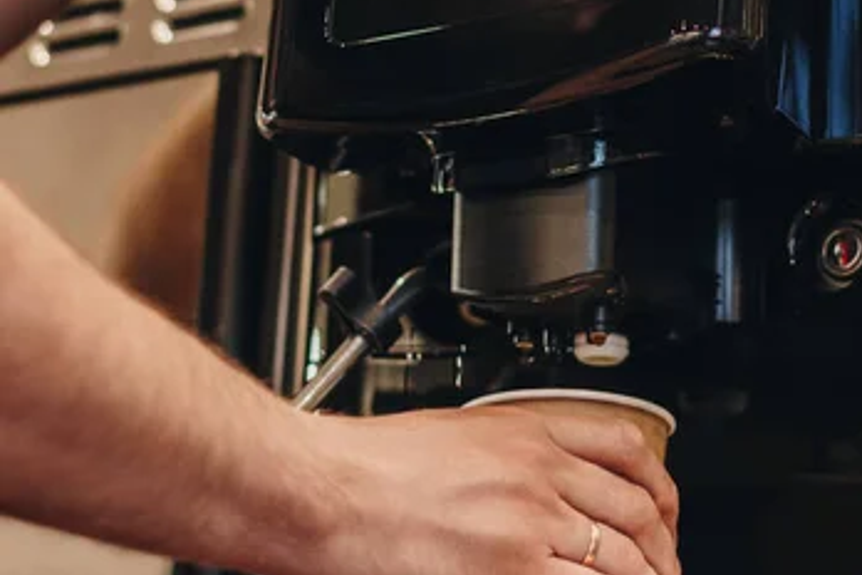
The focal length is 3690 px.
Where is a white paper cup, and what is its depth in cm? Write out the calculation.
Location: (590, 410)
Endpoints: (469, 400), (674, 425)
Apparent span = sqrt((674 - 469)**2 + (425 - 400)**2) = 207 px
Real span ~ 8.5 cm
Distance from the camera = focal length * real span / apparent span = 3690 * 8.5 / 207 = 151.5 cm
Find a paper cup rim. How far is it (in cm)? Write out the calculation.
Location: (578, 395)
Endpoints: (469, 400), (672, 415)
Apparent span = sqrt((672 - 469)**2 + (415 - 400)**2) = 204 px
Real span ~ 8.3 cm
Distance from the camera = focal length * real span / apparent span = 3690 * 8.3 / 204 = 150.1 cm
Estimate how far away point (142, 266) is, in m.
1.97
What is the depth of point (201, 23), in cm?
200.7
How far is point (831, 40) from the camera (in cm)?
158.1
